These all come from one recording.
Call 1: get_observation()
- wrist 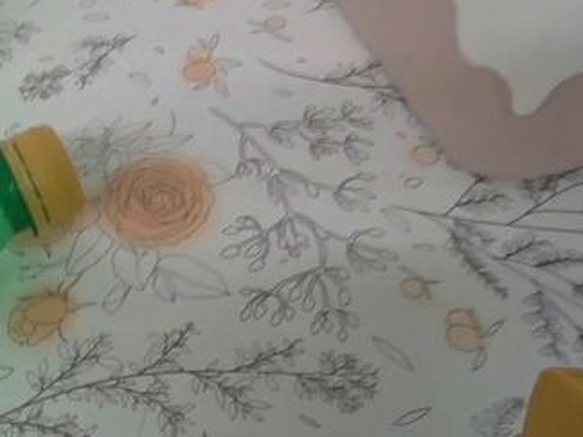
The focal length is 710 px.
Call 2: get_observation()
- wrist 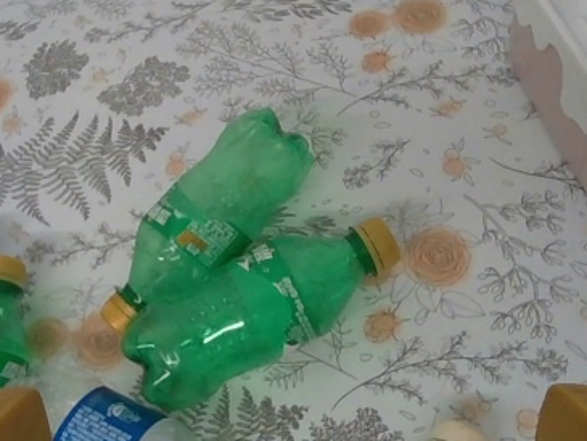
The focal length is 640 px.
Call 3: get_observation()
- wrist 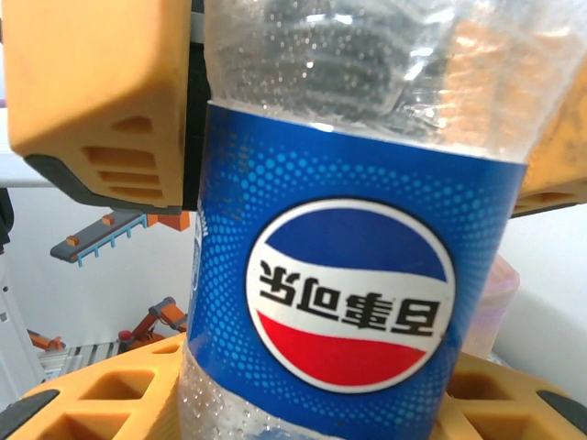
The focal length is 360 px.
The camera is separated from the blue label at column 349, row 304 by 5 cm.
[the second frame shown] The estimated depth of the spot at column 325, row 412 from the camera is 36 cm.
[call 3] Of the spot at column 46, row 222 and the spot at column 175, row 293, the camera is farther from the spot at column 175, row 293.
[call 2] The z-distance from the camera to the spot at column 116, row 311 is 38 cm.
